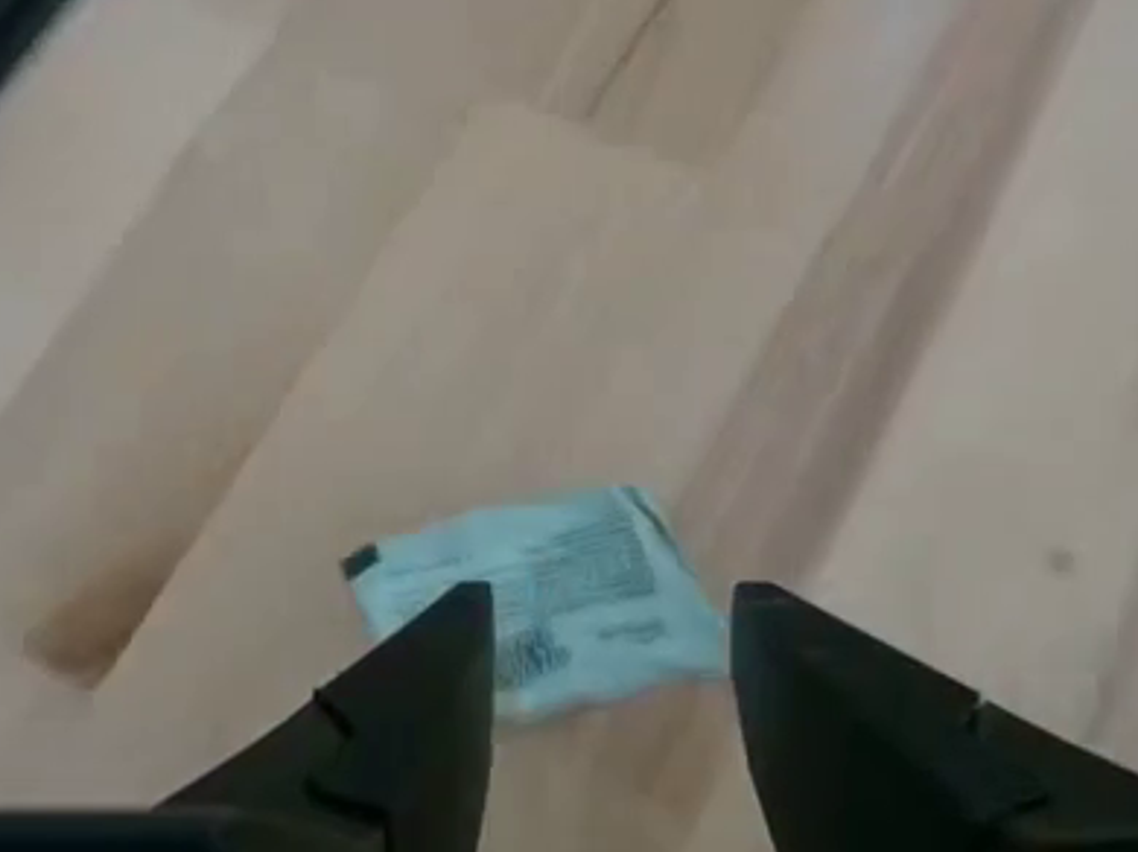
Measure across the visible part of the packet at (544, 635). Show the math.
Real size ≈ 3.4 cm
Endpoints: (514, 505), (561, 710)
Size in pixels = √((561 − 514)² + (710 − 505)²) = 210 px
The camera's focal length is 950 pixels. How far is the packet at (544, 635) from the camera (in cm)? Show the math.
Depth = focal length × real size ÷ size in pixels = 950 × 3.4 ÷ 210 = 15.4 cm
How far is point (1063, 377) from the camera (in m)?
0.157
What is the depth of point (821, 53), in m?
0.180
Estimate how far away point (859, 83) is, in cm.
17.7
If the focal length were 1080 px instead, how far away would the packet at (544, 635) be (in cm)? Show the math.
Depth = focal length × real size ÷ size in pixels = 1080 × 3.4 ÷ 210 = 17.5 cm
